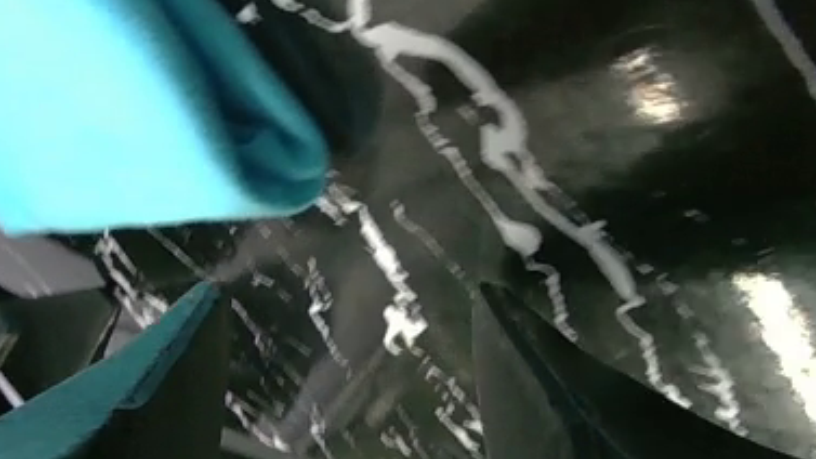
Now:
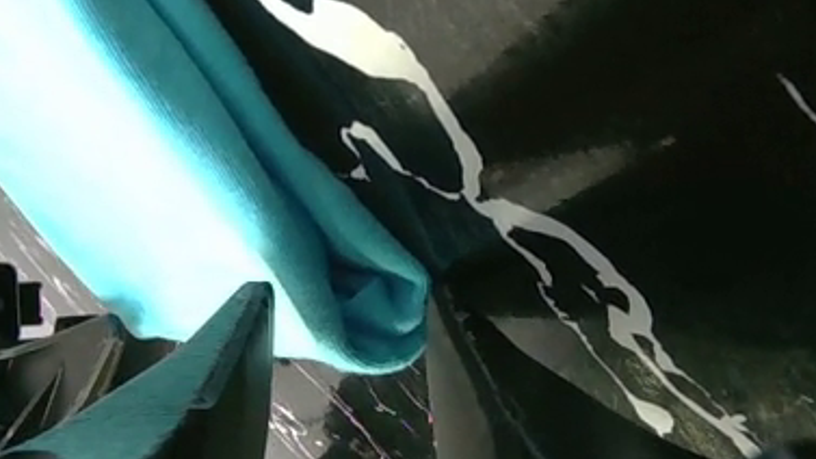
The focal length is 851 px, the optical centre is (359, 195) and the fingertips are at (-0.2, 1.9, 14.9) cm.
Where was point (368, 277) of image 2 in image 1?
[264, 125]
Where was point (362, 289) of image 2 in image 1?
[257, 134]
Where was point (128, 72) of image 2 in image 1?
out of view
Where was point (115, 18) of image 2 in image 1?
out of view
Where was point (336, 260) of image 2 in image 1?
[233, 110]
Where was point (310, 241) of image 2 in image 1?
[209, 89]
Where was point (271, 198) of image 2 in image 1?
[169, 38]
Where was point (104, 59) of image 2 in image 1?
out of view
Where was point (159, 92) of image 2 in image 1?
out of view
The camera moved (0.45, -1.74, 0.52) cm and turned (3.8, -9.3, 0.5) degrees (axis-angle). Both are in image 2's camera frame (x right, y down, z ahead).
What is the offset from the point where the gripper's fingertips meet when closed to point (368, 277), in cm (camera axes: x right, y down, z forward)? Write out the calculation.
In image 1: (264, 125)
Lens distortion: small
Corrected for the turn = (264, 125) rotated by (-3.8, 9.3, -0.5) degrees = (402, 182)
Disparity in y = 182 − 277 = -95 px
Pixels from centre = 182 − 195 = -13 px
Depth = (focal length × move down − pixels from centre × move ahead) / disparity = (851 × (-1.74) − (-13) × 0.52) / (-95) = (-1480.74 − (-6.76)) / (-95) = -1473.98 / (-95) = 15.5 cm
Right of the camera = (x − centre x) × depth / focal length = (368 − 359) × 15.5 / 851 = 0.2 cm
Down from the camera = (y − centre y) × depth / focal length = (277 − 195) × 15.5 / 851 = 1.5 cm
From the fingertips = (right, down, depth) − fingertips = (0.2, 1.5, 15.5) − (-0.2, 1.9, 14.9) = (0.4, -0.4, 0.6) cm
Would the fingertips close on that exact spot? maybe
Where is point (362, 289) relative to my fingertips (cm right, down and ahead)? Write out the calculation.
In image 1: (257, 134)
Lens distortion: small
Corrected for the turn = (257, 134) rotated by (-3.8, 9.3, -0.5) degrees = (395, 191)
Disparity in y = 191 − 289 = -98 px
Pixels from centre = 191 − 195 = -4 px
Depth = (focal length × move down − pixels from centre × move ahead) / disparity = (851 × (-1.74) − (-4) × 0.52) / (-98) = (-1480.74 − (-2.08)) / (-98) = -1478.66 / (-98) = 15.1 cm
Right of the camera = (x − centre x) × depth / focal length = (362 − 359) × 15.1 / 851 = 0.1 cm
Down from the camera = (y − centre y) × depth / focal length = (289 − 195) × 15.1 / 851 = 1.7 cm
From the fingertips = (right, down, depth) − fingertips = (0.1, 1.7, 15.1) − (-0.2, 1.9, 14.9) = (0.3, -0.2, 0.2) cm
Would the fingertips close on that exact spot? yes
